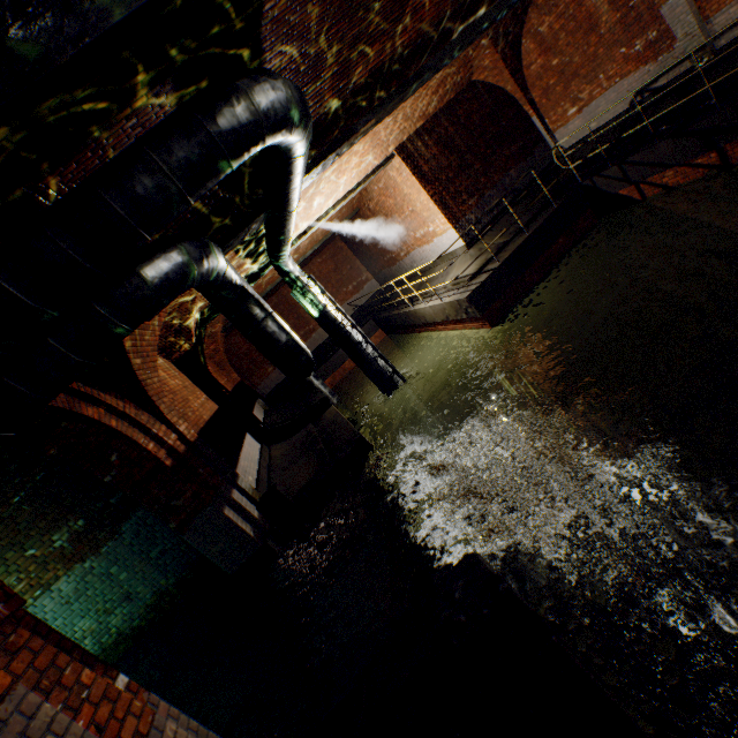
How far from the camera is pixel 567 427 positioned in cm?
1055

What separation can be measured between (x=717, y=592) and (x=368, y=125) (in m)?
9.95

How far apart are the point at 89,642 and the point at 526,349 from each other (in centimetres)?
1155

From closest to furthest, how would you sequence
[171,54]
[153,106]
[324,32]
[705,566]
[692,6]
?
1. [171,54]
2. [153,106]
3. [324,32]
4. [705,566]
5. [692,6]

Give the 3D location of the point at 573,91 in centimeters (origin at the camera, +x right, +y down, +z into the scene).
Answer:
(631, -855, 1138)

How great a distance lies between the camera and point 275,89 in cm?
338

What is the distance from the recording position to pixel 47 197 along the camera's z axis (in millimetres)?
3035

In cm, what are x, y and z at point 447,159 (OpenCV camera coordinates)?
(260, -689, 1216)

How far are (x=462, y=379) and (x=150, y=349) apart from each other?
12.3 meters

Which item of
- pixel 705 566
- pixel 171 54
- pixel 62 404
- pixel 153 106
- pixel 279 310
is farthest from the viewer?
pixel 279 310

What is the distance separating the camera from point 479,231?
12.5m

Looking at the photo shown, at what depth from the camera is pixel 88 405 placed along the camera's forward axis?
499cm

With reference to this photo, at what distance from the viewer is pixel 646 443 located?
9039mm

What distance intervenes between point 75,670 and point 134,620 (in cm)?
515

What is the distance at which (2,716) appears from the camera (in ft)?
5.74

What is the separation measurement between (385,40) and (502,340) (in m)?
7.47

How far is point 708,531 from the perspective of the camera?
695 centimetres

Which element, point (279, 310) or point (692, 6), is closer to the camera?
point (692, 6)

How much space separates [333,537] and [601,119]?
1406 centimetres

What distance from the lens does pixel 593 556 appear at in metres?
7.74

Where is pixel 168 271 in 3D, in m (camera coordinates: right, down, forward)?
(-2.06, -1.00, 3.80)

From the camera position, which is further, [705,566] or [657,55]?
[657,55]

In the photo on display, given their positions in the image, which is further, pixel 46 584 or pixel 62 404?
pixel 46 584
